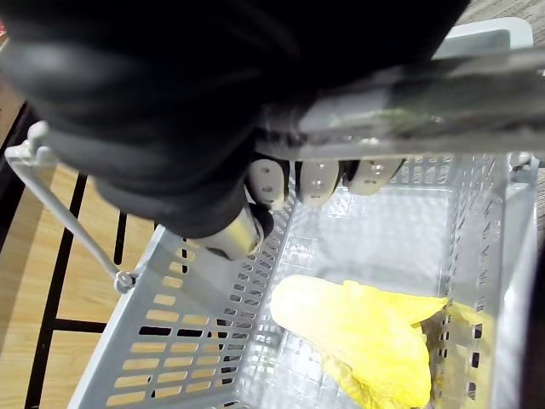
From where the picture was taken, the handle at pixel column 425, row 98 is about 4.6 centimeters away.
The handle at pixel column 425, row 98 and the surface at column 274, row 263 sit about 33.5 centimeters from each other.
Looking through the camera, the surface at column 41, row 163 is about 10.7 centimeters away.
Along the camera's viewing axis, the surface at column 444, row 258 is 27.8 centimeters out.
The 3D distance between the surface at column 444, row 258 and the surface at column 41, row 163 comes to 34.2 centimeters.
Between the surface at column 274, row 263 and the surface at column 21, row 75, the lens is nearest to the surface at column 21, row 75.
